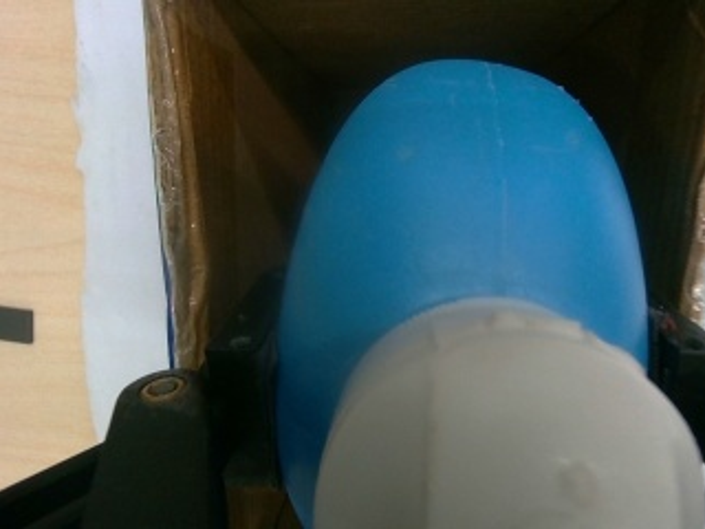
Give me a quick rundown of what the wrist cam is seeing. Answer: A smooth blue plastic container with a big off-white rounded cap or top is between black gripper fingers, seen from above. Behind it is the dark inside of a brown box with shiny clear tape along its edge. A strip of white material and a light wood-look surface show on the left.
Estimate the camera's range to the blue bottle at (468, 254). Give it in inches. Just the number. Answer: 2.6
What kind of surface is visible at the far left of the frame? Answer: It's a light, wood-grain surface, probably a tabletop.
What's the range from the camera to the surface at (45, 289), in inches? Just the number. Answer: 11.8
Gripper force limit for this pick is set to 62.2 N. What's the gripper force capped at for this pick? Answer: 62.2 N
